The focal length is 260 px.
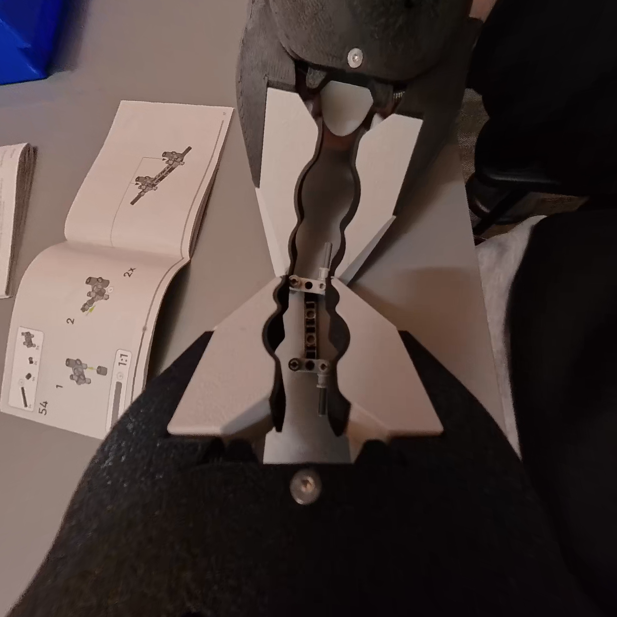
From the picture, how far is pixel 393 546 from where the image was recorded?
0.04m

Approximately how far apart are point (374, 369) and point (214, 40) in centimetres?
31.9

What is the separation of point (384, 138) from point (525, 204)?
38.44 inches

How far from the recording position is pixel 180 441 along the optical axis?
0.06m

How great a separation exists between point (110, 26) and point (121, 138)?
13.7 cm

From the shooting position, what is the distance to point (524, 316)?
19.5 centimetres

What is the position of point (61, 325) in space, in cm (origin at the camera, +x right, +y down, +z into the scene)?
(-16.4, 1.1, 17.2)

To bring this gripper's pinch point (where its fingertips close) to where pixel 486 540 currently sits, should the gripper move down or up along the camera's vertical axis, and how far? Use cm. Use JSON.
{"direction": "down", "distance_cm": 5.3}

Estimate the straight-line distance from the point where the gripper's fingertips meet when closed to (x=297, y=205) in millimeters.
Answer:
43

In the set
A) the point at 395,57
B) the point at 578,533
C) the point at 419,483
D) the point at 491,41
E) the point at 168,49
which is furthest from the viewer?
the point at 168,49

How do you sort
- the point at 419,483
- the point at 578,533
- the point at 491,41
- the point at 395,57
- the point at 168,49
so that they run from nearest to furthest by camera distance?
the point at 419,483 → the point at 395,57 → the point at 578,533 → the point at 491,41 → the point at 168,49

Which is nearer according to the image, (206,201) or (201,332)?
(201,332)

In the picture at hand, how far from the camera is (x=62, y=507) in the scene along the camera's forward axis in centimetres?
16.2

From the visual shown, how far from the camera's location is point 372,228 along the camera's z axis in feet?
0.45

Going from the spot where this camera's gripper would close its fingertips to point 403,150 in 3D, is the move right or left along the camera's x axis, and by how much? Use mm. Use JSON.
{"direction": "right", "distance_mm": 43}

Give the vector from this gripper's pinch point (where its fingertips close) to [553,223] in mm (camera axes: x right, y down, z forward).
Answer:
(202, -56, 60)

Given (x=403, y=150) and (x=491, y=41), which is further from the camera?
(x=491, y=41)

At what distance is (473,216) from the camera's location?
92.2 centimetres

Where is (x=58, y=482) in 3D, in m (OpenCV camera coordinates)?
(-0.160, 0.111, 0.165)

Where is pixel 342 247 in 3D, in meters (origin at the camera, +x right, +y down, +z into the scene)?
(0.019, -0.035, 0.146)

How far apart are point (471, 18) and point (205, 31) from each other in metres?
0.25

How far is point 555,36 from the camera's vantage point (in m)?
0.15

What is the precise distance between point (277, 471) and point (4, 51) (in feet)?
1.27

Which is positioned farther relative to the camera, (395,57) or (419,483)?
(395,57)

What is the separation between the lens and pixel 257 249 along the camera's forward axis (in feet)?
0.61

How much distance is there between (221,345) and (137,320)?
0.364 feet

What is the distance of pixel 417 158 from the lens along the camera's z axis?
0.389 ft
